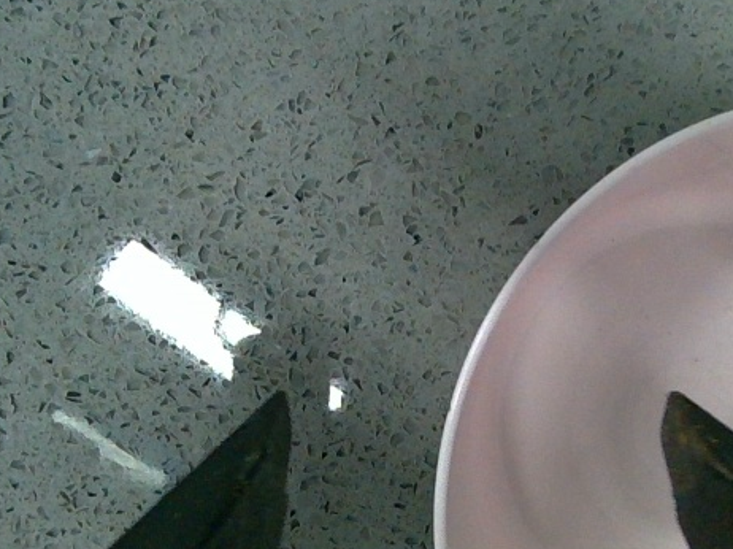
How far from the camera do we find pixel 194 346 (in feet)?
0.43

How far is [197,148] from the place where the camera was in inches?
5.18

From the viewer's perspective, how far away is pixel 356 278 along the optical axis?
0.13 meters

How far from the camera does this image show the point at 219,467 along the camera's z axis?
0.268 feet

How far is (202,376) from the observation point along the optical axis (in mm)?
132

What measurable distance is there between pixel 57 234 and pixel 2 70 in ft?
0.11

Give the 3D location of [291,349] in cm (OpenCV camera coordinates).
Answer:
(-1.5, 1.5, 13.2)

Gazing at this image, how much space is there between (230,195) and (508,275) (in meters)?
0.06

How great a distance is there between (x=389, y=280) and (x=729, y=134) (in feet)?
0.22

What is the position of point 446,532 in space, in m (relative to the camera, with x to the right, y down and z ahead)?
(0.012, 0.037, 0.090)

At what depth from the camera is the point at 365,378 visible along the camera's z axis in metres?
0.13

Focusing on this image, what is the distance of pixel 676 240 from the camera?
12.9cm

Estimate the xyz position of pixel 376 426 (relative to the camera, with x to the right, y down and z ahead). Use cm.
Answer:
(0.2, 3.1, 13.1)

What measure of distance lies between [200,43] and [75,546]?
106mm

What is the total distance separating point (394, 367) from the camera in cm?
13.1

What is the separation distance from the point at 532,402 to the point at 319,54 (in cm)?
8.4

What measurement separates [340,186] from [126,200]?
4.4 cm

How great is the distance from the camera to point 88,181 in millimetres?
132
